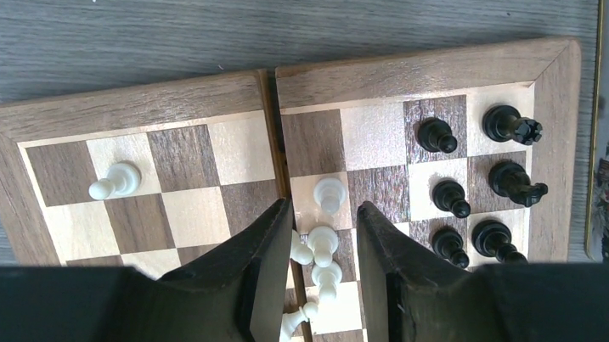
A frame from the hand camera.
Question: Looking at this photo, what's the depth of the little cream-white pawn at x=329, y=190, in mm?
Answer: The little cream-white pawn at x=329, y=190 sits about 179 millimeters away.

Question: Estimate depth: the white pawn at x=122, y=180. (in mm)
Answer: It's about 170 millimeters away.

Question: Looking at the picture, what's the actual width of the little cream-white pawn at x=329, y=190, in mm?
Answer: I'd estimate 16 millimeters.

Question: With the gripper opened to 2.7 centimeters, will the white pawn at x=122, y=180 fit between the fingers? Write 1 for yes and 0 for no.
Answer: 1

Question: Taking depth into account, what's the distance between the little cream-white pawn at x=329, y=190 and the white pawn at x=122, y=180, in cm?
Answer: It's about 10 centimeters.

